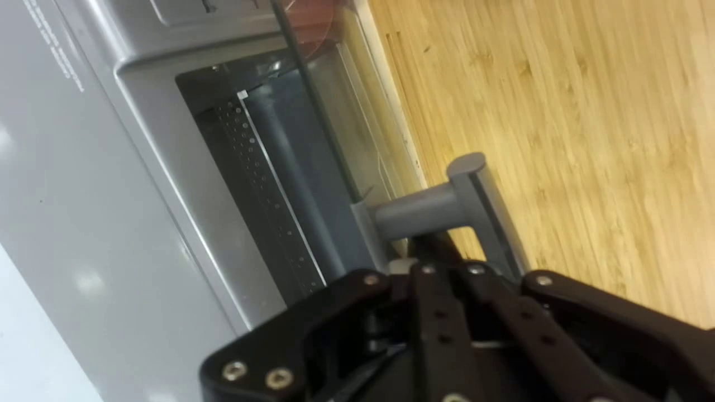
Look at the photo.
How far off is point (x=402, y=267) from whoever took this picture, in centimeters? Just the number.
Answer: 15.2
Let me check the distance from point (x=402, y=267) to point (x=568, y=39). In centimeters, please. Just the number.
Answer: 25.9
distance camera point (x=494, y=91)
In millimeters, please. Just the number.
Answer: 347
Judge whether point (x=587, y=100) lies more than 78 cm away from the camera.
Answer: no
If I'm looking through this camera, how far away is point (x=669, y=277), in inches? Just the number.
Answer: 13.4
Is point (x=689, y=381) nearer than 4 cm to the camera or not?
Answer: no
